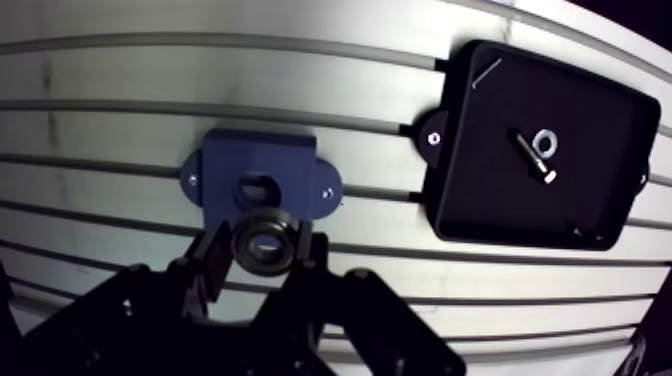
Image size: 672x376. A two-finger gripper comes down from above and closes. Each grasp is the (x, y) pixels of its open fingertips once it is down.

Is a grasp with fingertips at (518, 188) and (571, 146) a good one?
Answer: Yes

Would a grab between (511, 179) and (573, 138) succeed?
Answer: Yes

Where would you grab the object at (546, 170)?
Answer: [[510, 165], [562, 123]]

